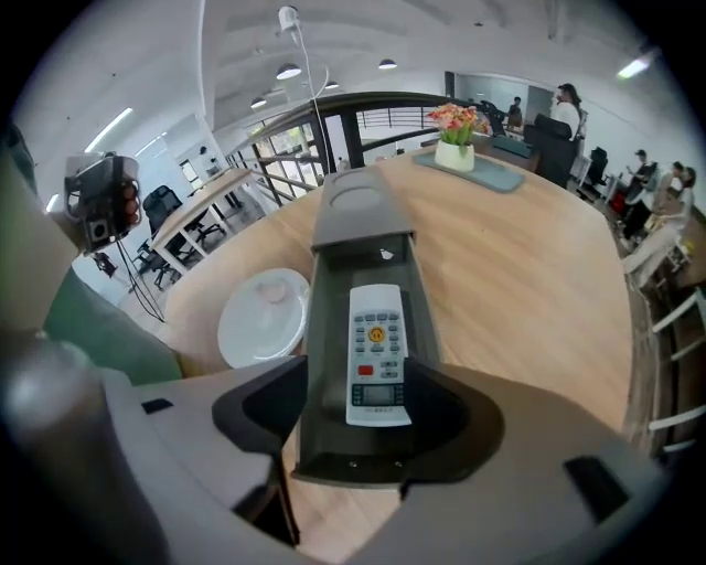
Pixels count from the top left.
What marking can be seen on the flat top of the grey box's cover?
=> There is a rounded, oval-shaped outline on it.
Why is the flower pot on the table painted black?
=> The flower pot is actually white or cream, not black.
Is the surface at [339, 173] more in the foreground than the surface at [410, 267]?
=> no
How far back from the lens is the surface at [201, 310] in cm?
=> 24.6
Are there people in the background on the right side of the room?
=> Yes, several people.
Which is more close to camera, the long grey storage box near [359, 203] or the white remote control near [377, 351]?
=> white remote control
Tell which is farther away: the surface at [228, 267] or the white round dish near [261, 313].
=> surface at [228, 267]
